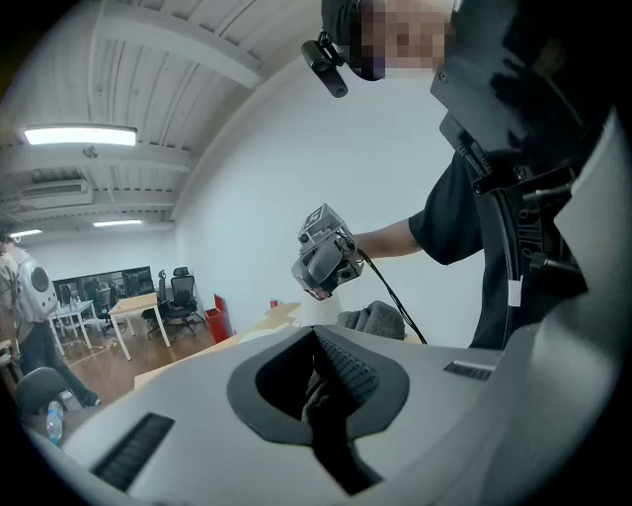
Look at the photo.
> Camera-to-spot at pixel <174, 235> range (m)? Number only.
3.07
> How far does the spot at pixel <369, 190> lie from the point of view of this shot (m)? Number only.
0.65
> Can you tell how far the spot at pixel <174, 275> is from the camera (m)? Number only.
2.39
